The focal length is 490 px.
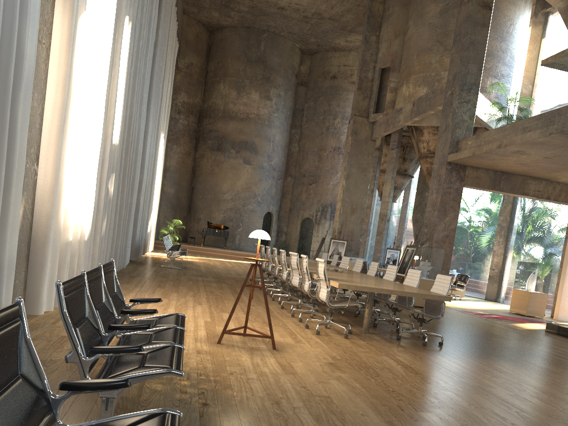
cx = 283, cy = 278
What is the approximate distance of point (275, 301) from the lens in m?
9.55

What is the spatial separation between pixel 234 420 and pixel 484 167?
11.9 meters

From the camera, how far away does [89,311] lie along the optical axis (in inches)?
120

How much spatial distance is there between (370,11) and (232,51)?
8.31 metres

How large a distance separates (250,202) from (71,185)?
20.1 meters

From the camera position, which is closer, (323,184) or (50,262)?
(50,262)

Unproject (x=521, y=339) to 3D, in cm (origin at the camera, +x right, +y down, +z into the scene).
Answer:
(440, 111, 902)

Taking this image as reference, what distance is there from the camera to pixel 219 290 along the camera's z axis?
10.00m

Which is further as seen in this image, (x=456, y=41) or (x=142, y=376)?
(x=456, y=41)

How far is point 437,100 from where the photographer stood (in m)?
14.4

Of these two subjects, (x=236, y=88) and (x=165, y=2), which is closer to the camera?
(x=165, y=2)

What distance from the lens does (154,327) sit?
3.87 meters

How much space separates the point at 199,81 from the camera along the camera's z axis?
25.5m

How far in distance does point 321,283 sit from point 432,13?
13646 mm

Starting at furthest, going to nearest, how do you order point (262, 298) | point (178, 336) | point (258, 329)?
1. point (262, 298)
2. point (258, 329)
3. point (178, 336)

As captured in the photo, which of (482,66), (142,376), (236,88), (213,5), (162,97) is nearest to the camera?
(142,376)

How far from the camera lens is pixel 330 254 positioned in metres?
18.2

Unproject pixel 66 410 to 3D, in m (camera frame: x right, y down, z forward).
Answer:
(-1.32, 0.80, 2.97)

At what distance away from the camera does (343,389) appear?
4.21 meters

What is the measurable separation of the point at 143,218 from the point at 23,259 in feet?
32.6

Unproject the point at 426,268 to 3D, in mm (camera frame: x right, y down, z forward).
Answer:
(8220, -620, 28162)

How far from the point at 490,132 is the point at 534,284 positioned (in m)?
25.6

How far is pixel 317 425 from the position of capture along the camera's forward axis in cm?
330
